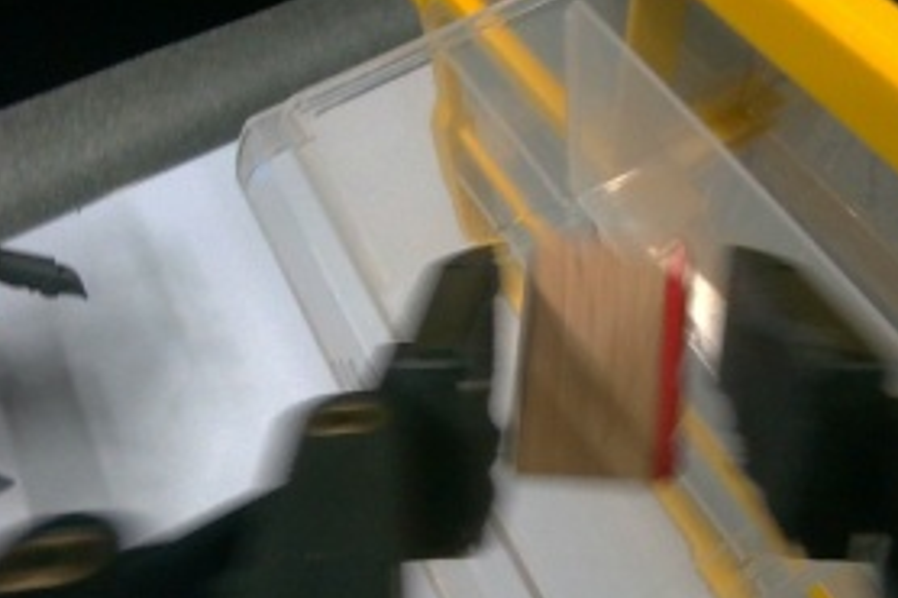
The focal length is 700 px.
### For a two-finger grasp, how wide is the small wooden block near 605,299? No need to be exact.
Around 21 millimetres across.

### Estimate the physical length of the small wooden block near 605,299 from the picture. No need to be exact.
I'd guess 32 millimetres.

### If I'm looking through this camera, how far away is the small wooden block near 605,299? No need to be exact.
Maybe 99 millimetres.

